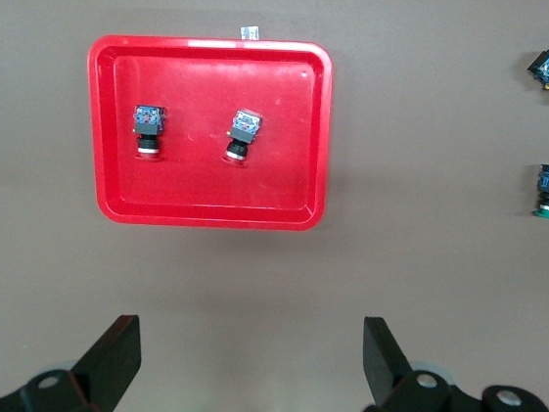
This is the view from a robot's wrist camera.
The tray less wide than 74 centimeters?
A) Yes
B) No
A)
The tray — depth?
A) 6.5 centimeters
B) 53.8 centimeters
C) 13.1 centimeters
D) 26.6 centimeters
B)
